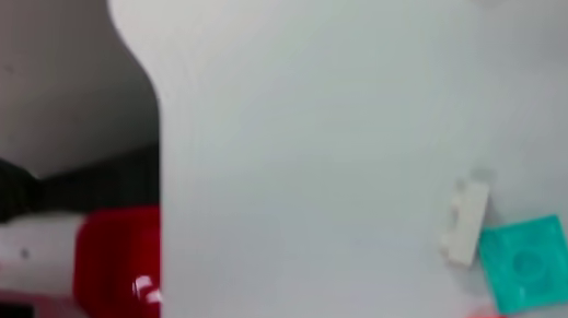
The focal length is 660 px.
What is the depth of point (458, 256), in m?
0.247
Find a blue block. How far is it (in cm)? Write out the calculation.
Location: (526, 257)
Opposite edges: (521, 223), (538, 306)
Apparent span = √((538 − 521)² + (306 − 223)²) = 85 px
Actual span ≈ 3.1 cm
Depth = focal length × actual span / apparent span = 660 × 3.1 / 85 = 24.1 cm
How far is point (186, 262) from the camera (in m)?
0.270
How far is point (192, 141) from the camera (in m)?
0.285
